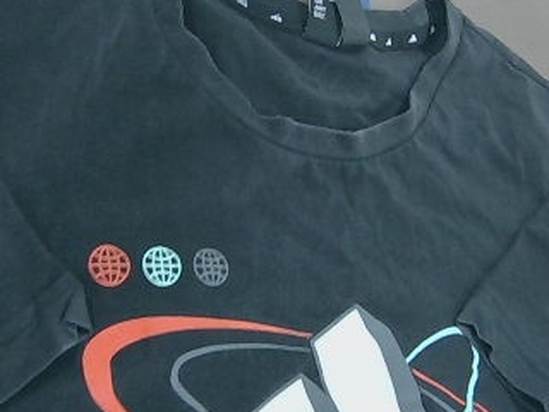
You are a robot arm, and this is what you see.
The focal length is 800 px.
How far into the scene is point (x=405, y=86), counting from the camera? 45.4 cm
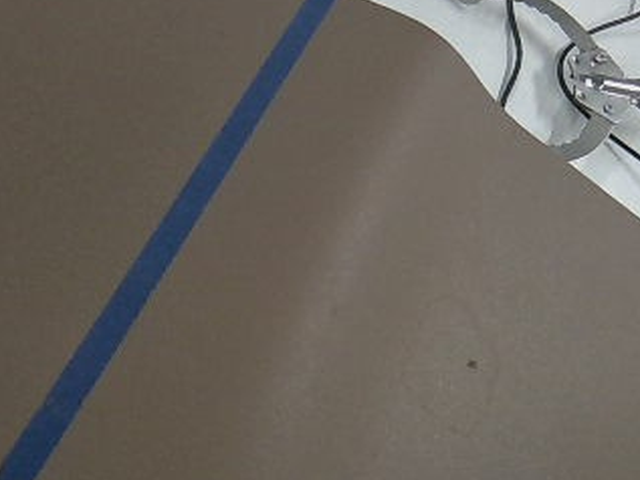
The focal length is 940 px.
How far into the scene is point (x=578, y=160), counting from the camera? 58.3 cm
